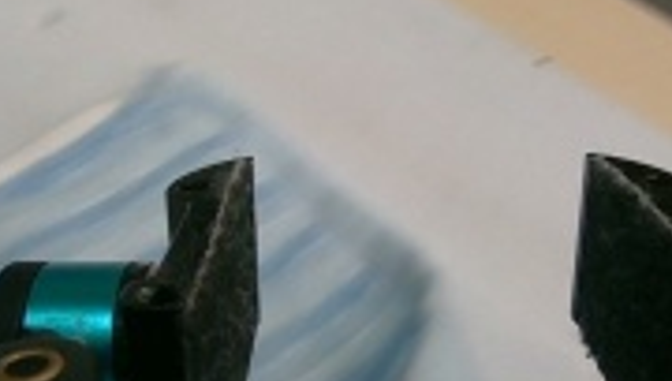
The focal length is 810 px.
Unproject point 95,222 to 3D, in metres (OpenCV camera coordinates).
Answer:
(-0.059, 0.008, 0.199)

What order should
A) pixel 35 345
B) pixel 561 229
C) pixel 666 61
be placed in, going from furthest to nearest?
pixel 666 61, pixel 561 229, pixel 35 345

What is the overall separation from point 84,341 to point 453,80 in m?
0.18

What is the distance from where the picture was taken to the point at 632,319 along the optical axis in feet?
0.31

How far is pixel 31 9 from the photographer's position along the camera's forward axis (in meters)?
0.23

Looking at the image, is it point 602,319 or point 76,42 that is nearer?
point 602,319

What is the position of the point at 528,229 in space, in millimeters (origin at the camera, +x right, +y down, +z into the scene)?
(51, 10, 218)

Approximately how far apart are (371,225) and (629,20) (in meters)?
0.13

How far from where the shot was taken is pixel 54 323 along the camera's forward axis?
0.08 metres

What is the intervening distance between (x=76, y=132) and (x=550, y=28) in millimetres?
152

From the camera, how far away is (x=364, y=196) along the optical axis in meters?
0.21

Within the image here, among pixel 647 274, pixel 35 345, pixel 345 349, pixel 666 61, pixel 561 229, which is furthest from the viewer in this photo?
pixel 666 61

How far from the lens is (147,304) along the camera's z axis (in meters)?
0.07

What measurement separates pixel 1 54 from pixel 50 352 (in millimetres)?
176

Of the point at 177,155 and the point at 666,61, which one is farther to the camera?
the point at 666,61

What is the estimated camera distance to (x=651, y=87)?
256 millimetres

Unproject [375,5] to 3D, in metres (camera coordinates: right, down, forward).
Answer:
(0.012, -0.058, 0.257)

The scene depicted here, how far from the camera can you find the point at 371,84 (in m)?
0.24

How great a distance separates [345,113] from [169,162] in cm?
5.1

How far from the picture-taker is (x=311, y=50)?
0.795ft

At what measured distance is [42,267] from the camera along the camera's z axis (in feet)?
0.28
